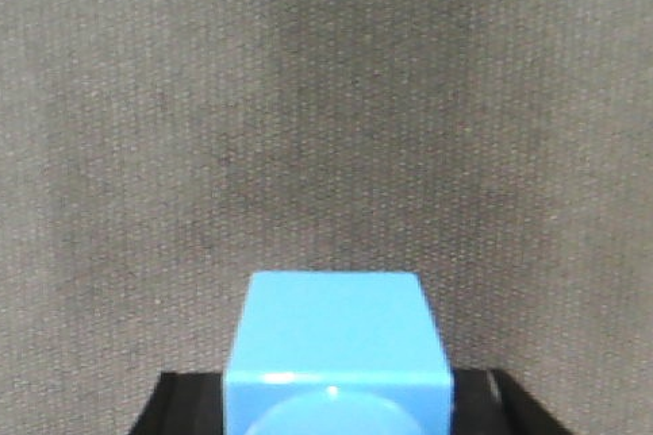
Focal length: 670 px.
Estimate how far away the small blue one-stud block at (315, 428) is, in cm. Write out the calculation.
Real size: about 2.9 cm
Edges: (225, 428), (448, 428)
Size in the image = 448 - 225 = 223 px
Distance = focal length * real size / size in the image = 670 * 2.9 / 223 = 8.7 cm
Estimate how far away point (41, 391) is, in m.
0.192
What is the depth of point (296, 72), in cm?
17.5
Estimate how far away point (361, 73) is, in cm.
17.4
